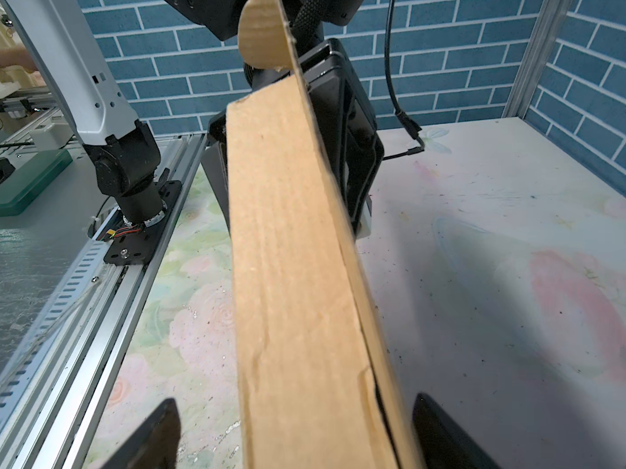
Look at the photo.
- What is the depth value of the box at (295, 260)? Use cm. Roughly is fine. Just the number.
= 9
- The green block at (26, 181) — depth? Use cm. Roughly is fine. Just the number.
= 56
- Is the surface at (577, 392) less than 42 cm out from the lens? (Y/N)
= Y
